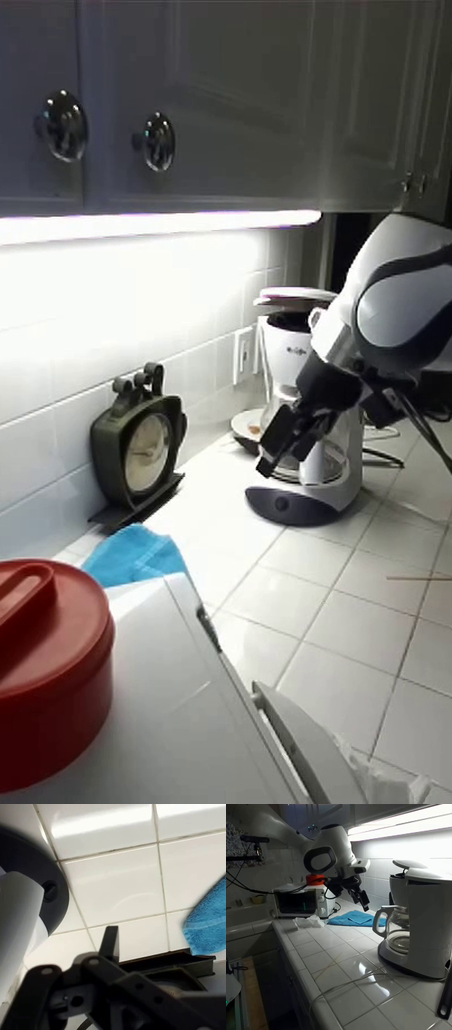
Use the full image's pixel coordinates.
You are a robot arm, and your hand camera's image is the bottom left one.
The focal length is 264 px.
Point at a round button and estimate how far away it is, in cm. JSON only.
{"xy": [50, 891], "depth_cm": 27.7}
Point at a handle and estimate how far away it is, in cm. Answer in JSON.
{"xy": [0, 929], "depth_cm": 17.3}
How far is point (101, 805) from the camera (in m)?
0.26
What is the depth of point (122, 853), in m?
0.30
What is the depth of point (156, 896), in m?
0.35
